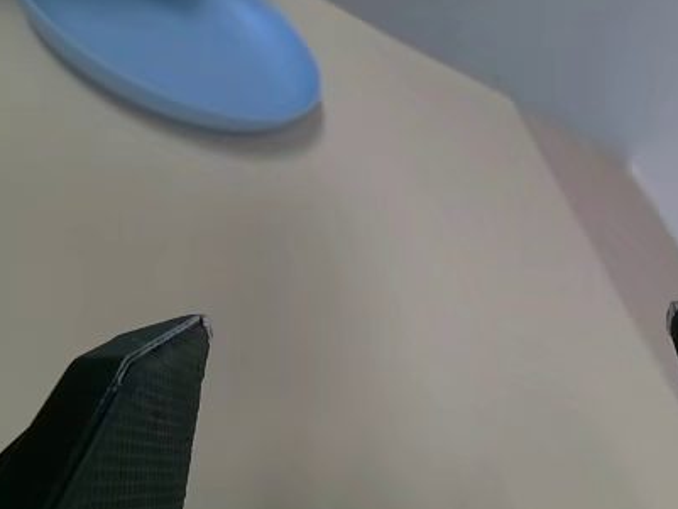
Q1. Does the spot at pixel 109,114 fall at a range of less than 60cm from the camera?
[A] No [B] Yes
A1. [B]

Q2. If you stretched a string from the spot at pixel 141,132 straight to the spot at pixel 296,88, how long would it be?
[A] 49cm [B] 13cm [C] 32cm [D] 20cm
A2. [B]

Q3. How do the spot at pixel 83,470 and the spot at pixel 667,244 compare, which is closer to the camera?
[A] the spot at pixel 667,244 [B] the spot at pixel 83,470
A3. [B]

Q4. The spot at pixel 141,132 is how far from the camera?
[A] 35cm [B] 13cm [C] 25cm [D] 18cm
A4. [A]

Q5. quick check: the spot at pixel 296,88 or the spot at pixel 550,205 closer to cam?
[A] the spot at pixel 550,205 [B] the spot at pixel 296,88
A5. [B]

